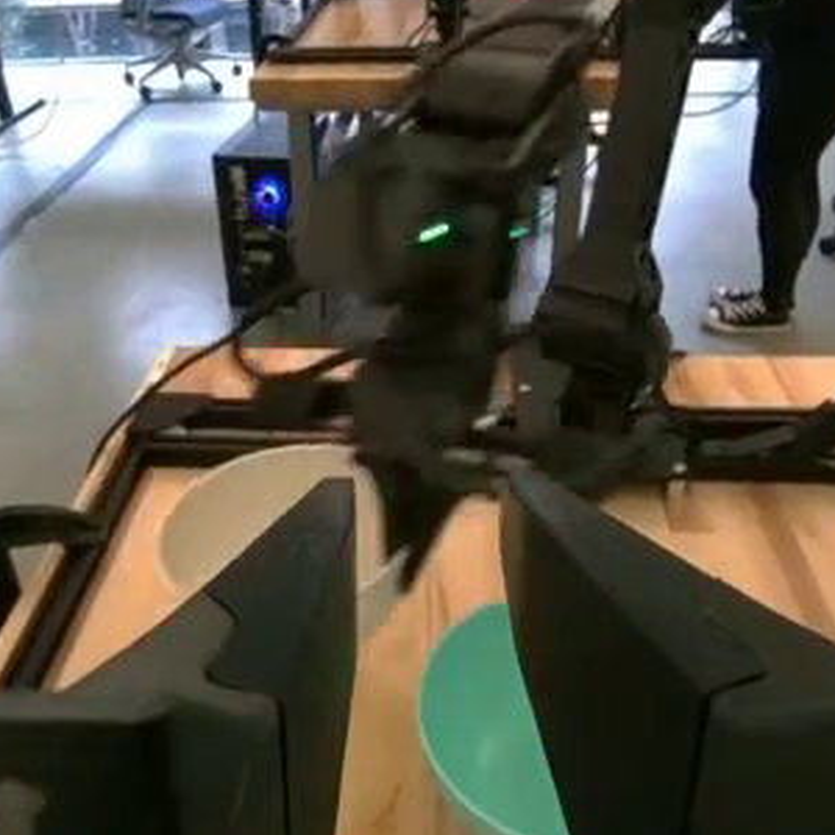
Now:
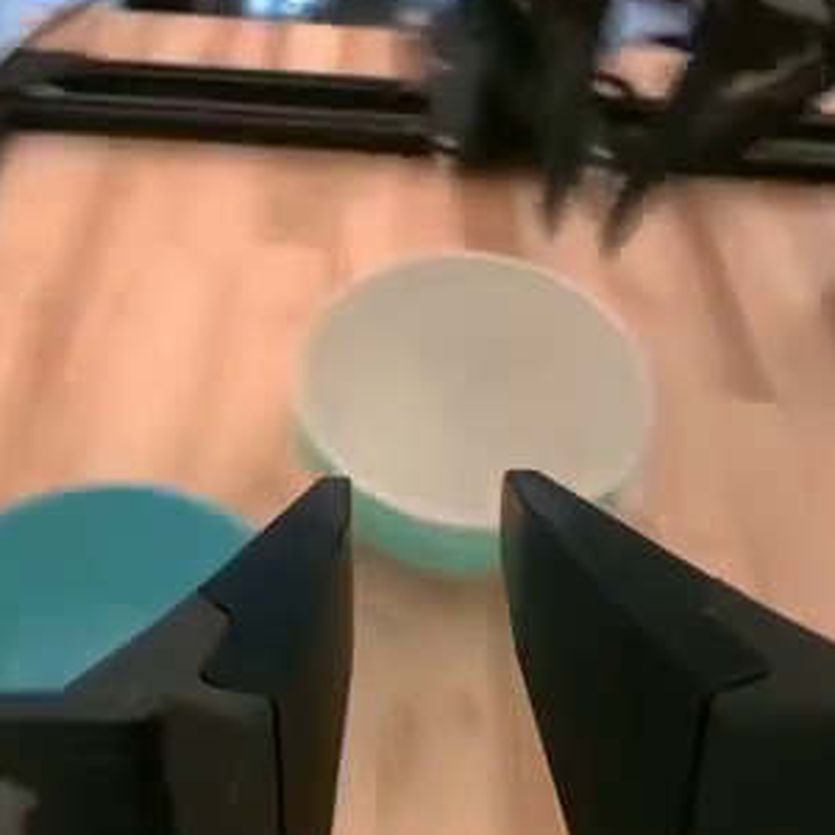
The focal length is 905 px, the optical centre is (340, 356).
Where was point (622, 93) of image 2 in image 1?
[693, 401]
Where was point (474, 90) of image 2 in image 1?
[557, 409]
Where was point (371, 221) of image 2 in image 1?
[470, 543]
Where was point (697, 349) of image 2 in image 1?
hidden
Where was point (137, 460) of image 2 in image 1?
hidden
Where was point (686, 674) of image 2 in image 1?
on the gripper
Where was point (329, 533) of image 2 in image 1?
on the gripper
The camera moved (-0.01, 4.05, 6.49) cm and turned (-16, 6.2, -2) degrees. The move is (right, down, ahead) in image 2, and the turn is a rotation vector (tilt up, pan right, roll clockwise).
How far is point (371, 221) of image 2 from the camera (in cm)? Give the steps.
Same point in image 1: (470, 543)
Lens distortion: small
Corrected for the turn = (470, 543) rotated by (16, -6.2, 2) degrees = (367, 289)
Shift in y = 289 - 221 = 68 px
Pixels from centre = 289 - 356 = -67 px
Depth = (focal length · move down - pixels from centre · move ahead) / shift = (905 · 4.05 - (-67) · 6.49) / 68 = (3665.25 - (-434.83)) / 68 = 4100.08 / 68 = 60.3 cm
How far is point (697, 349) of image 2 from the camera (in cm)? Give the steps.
Same point in image 1: hidden, so can't triangulate
Estimated depth ≈ 52.9 cm
